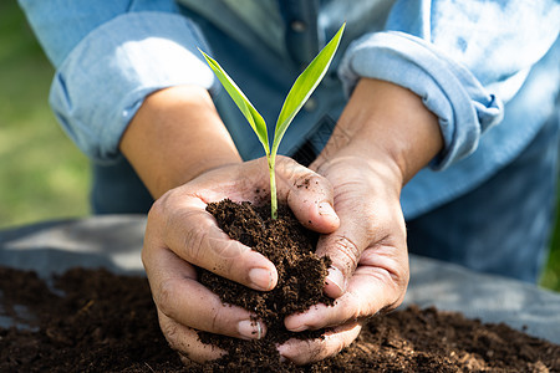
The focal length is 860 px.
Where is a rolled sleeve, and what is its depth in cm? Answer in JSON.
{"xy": [123, 76], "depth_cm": 63.5}
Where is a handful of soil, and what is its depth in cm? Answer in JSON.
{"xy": [288, 265], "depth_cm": 50.3}
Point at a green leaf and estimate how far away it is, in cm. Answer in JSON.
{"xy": [305, 87], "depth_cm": 48.7}
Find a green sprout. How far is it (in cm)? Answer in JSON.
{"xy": [286, 110], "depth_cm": 49.6}
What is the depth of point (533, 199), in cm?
86.9
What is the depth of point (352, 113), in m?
0.63
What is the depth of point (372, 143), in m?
0.59
